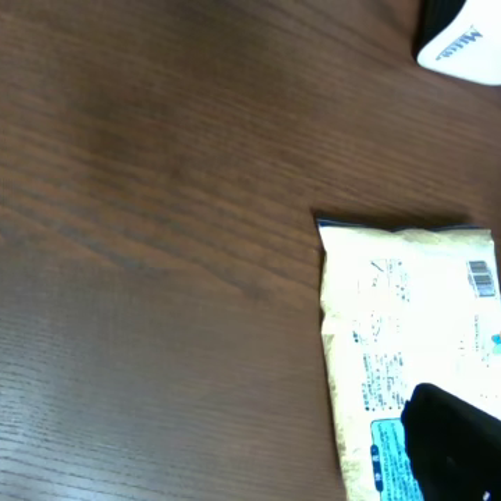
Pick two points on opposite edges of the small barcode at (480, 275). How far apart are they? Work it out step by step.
True size ≈ 2.4 cm
Edges: (477, 261), (486, 296)
Apparent size = sqrt((486 - 477)^2 + (296 - 261)^2) = 36 px
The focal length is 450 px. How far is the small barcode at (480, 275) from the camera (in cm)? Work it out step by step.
Distance = focal length * true size / apparent size = 450 * 2.4 / 36 = 30.0 cm
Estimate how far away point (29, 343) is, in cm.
28.6
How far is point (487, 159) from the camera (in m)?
0.36
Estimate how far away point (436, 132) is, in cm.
34.7
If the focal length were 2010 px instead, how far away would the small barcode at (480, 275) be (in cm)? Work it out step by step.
Distance = focal length * true size / apparent size = 2010 * 2.4 / 36 = 134.0 cm
